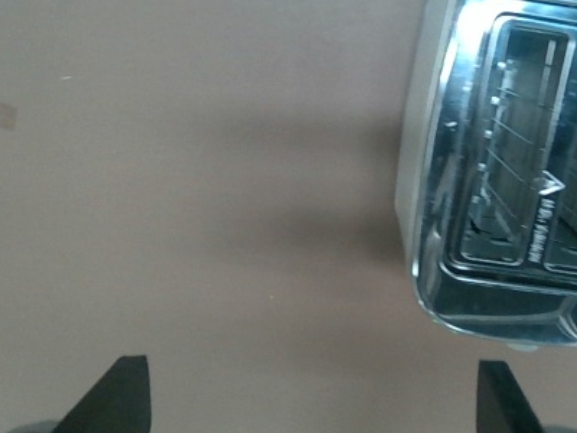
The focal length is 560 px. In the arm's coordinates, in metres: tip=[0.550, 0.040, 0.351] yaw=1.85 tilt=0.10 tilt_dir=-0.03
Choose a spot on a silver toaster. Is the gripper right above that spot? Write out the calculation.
Silver toaster: pixel (561, 132)
Where the gripper would land: (351, 153)
Error right in the image ~ 0.127 m
Error up in the image ~ 0.045 m
Image right, in the arm's axes = (cos(yaw), sin(yaw)) = (cos(1.85), sin(1.85)) = (-0.276, 0.961)
Image up, in the arm's axes = (-sin(yaw), cos(yaw)) = (-0.961, -0.276)
Move = error right * image right + error up * image up = 0.127 * (-0.276, 0.961) + 0.045 * (-0.961, -0.276) = (-0.078, 0.110) m
Target = tip + move = (0.550, 0.040) + (-0.078, 0.110) = (0.472, 0.150) m
Length of the move = sqrt((-0.078)**2 + 0.110**2) = 0.135 m
Lined up (within 0.02 m)? 0.135 >= 0.02, so no
